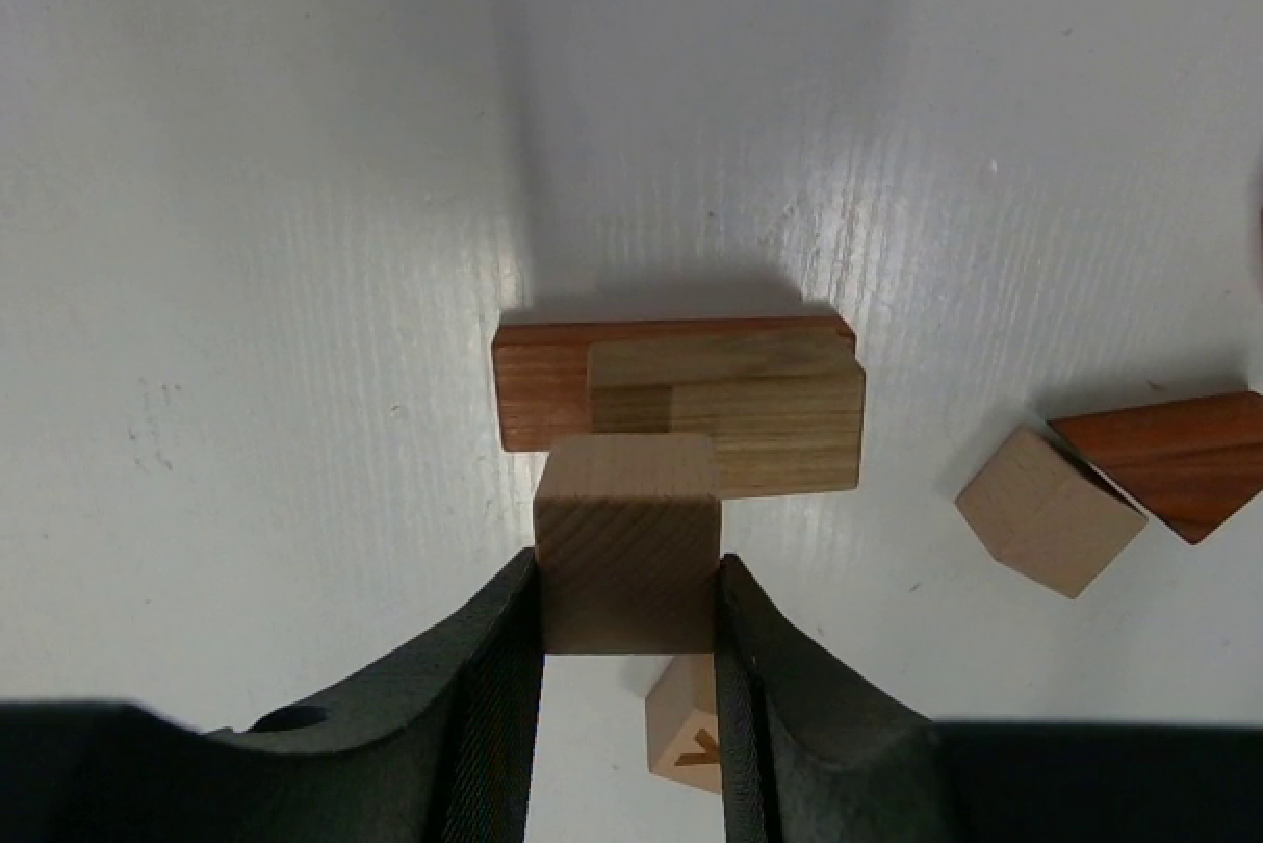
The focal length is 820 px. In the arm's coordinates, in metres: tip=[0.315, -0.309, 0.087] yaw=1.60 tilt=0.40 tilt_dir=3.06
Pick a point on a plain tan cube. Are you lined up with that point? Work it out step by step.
Plain tan cube: pixel (627, 569)
Spot straight below the gripper: (630, 566)
Gap right in the image ≈ -0.001 m
Gap up in the image ≈ 0.006 m
Image right, in the arm's axes = (cos(yaw), sin(yaw)) = (cos(1.60), sin(1.60)) = (-0.029, 1.000)
Image up, in the arm's axes = (-sin(yaw), cos(yaw)) = (-1.000, -0.029)
Move = gap right * image right + gap up * image up = -0.001 * (-0.029, 1.000) + 0.006 * (-1.000, -0.029) = (-0.006, -0.001) m
New position = tip + move = (0.315, -0.309) + (-0.006, -0.001) = (0.309, -0.310) m
Distance to move = sqrt((-0.006)^2 + (-0.001)^2) = 0.006 m
Lined up (within 0.02 m)? 0.006 < 0.02, so yes
